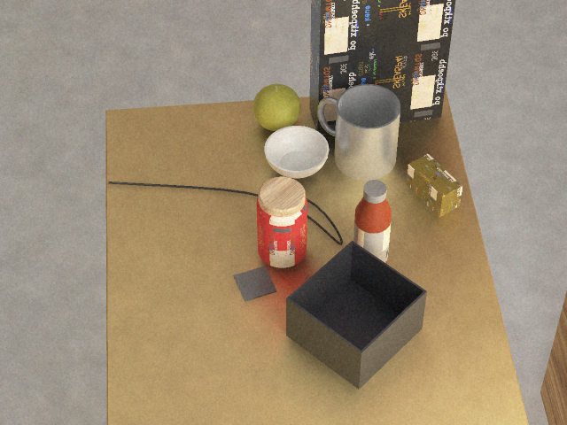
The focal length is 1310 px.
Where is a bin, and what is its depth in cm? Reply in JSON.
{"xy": [355, 313], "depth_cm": 175.9}
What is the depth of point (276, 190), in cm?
174.4
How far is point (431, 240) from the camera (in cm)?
184.7
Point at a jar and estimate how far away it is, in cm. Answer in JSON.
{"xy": [282, 222], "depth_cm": 173.5}
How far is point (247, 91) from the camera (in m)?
3.369
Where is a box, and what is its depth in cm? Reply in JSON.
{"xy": [433, 185], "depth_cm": 185.5}
